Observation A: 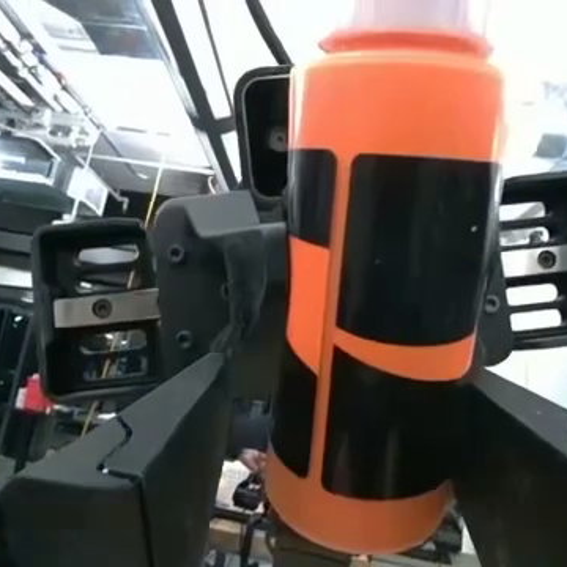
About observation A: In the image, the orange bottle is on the right.
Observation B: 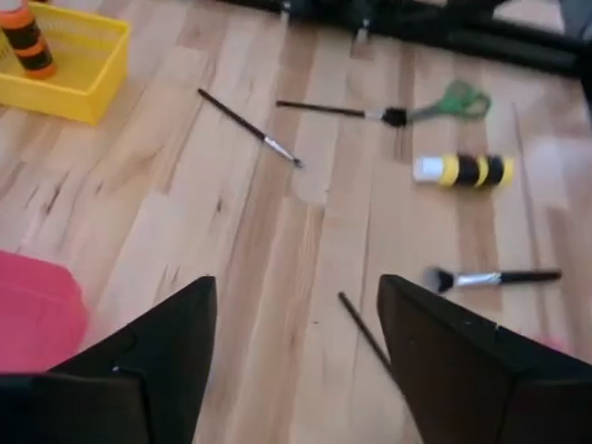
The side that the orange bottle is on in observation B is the left.
